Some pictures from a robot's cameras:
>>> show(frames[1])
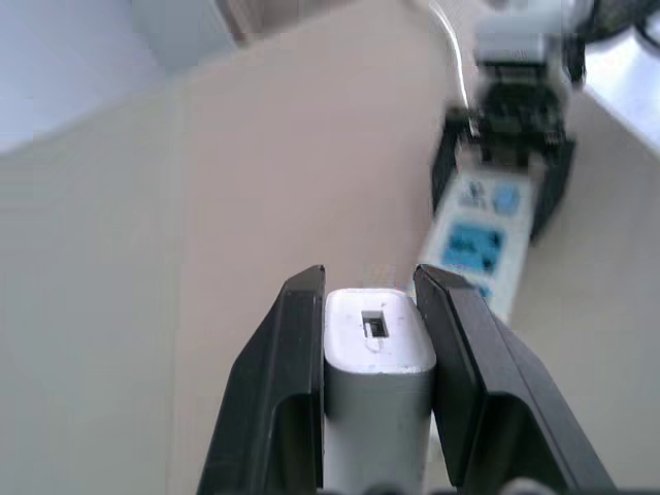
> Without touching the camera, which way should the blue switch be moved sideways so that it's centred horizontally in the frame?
Left
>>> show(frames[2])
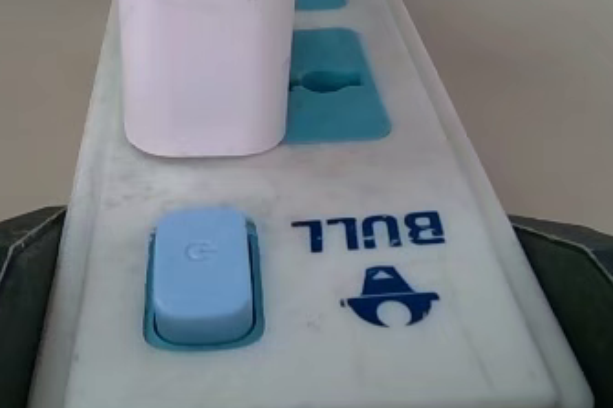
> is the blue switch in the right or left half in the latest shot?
Left
